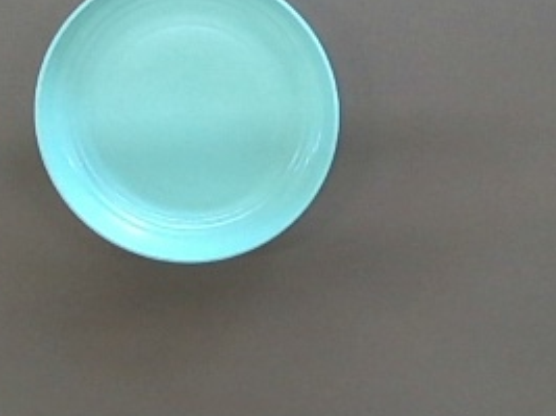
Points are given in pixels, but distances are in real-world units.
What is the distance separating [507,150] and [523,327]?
5.22 inches

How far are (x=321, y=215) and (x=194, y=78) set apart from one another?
0.427ft

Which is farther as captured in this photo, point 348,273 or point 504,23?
point 348,273

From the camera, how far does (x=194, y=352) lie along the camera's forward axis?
23.35 inches

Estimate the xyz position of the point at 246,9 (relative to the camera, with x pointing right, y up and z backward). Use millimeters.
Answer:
(-20, 128, -511)

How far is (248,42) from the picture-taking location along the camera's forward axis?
524mm

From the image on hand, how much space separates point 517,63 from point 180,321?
0.295 m

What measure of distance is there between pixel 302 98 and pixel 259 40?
4.8 centimetres

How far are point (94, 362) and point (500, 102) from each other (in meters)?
0.341

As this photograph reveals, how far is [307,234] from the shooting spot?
1.872 feet

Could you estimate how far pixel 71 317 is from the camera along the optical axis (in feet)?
1.905

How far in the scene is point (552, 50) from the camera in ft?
1.774

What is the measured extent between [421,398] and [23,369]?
0.292 metres

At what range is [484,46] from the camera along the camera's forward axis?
1.765 feet

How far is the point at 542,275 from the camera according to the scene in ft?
1.927

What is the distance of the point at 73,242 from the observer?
0.565m

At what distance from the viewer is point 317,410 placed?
0.611m

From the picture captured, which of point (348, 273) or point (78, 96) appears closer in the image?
point (78, 96)

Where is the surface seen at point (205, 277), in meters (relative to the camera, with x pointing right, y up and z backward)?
(-0.052, -0.048, -0.577)

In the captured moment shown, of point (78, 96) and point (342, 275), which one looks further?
point (342, 275)

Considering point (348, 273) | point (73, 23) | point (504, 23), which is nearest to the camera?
point (73, 23)

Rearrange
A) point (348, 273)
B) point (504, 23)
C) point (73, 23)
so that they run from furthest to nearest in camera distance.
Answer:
1. point (348, 273)
2. point (504, 23)
3. point (73, 23)

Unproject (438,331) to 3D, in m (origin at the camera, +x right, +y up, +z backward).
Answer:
(0.115, -0.088, -0.597)
